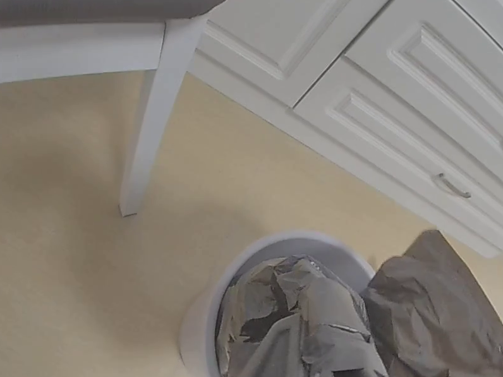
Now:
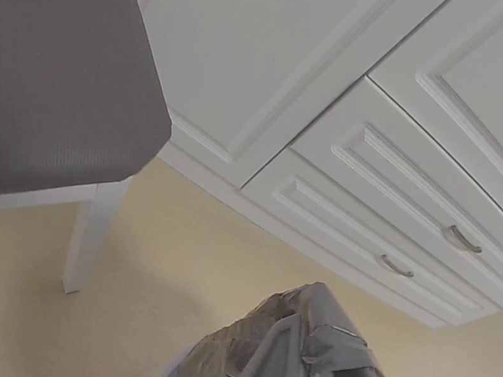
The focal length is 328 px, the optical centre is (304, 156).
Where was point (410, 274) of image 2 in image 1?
[467, 195]
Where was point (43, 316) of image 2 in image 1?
[101, 241]
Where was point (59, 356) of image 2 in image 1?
[118, 280]
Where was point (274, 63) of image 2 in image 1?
out of view
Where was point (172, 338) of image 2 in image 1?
[232, 259]
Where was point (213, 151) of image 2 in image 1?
[263, 69]
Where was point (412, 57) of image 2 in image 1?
out of view
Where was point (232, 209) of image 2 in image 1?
[284, 132]
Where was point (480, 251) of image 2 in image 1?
out of view
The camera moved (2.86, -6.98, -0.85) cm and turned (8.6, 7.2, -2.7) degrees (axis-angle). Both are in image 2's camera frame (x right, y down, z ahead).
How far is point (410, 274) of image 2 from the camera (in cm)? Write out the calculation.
Same point in image 1: (467, 195)
Lens distortion: too large to triangulate
Estimated depth ≈ 74.9 cm
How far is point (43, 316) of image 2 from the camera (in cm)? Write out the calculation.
Same point in image 1: (101, 241)
Lens distortion: too large to triangulate
Estimated depth ≈ 38.5 cm
